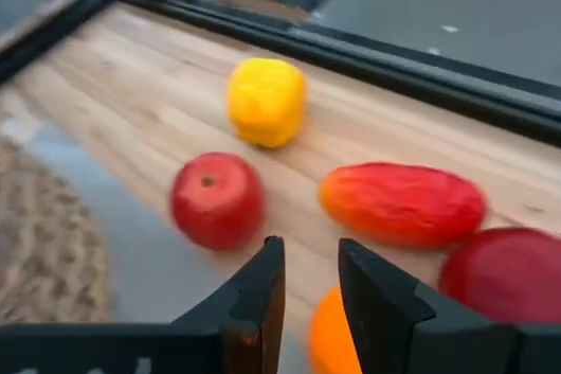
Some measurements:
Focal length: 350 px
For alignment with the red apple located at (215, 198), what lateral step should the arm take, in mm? left: 61 mm
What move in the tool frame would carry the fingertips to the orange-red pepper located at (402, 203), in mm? right: 70 mm, down: 34 mm and forward: 120 mm
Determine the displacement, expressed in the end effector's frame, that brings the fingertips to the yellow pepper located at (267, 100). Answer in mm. left: 26 mm, up: 25 mm and forward: 222 mm
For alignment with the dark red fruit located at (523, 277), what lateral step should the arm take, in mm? right: 119 mm
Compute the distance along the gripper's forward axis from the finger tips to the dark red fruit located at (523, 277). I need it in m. around 0.061 m
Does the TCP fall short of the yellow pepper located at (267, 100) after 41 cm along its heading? no
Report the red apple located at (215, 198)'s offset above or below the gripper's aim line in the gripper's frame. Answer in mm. down: 38 mm
